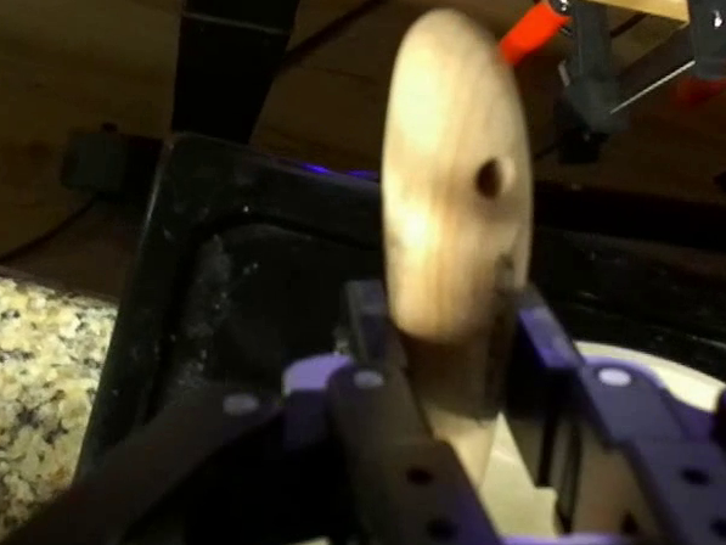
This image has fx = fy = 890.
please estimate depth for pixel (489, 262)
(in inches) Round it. 6in
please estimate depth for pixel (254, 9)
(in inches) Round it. 24in
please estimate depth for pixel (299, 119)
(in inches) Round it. 52in
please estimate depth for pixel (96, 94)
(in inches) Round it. 49in
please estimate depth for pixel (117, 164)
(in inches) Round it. 45in
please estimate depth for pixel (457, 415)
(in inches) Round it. 6in
